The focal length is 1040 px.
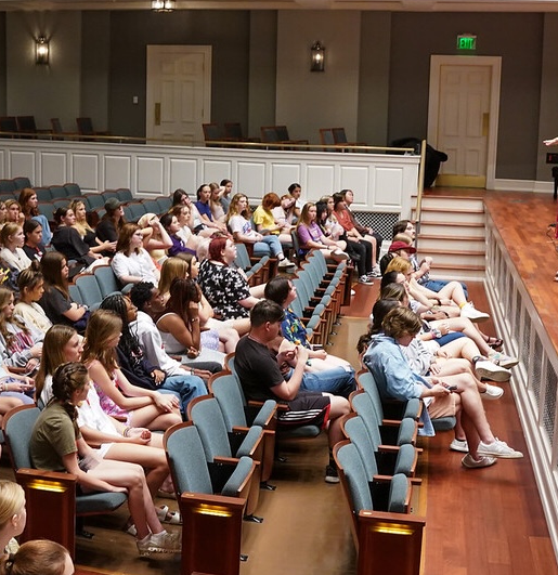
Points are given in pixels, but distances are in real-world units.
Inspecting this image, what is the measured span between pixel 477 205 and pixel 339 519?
33.3ft

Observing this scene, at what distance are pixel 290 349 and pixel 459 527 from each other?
1.30 meters

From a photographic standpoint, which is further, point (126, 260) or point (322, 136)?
point (322, 136)

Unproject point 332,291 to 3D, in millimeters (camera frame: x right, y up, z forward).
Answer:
(458, -38, 8979)

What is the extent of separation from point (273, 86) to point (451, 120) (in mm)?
3065

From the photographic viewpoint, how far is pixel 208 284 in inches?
308

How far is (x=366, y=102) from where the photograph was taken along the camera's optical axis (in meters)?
17.5

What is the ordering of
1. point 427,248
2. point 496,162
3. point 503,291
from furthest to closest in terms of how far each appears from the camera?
point 496,162, point 427,248, point 503,291

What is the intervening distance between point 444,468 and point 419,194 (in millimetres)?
8713

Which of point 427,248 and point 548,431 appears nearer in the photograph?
point 548,431

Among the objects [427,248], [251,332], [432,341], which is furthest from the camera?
[427,248]

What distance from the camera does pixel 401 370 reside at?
572cm

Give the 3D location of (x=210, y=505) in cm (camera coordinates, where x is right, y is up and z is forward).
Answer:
(-28, -88, 419)

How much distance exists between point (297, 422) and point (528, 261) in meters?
3.98

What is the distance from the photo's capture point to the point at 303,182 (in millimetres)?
14660

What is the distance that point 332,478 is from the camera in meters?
5.68

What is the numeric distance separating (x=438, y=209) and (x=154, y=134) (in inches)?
238

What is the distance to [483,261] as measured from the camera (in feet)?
45.9

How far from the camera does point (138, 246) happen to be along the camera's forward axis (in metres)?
8.27

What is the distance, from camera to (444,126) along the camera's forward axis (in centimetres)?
1749

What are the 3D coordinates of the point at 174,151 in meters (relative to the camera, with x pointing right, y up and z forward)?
(-1.52, 1.99, 15.15)

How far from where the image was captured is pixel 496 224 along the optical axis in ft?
39.0

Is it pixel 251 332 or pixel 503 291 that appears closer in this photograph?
pixel 251 332
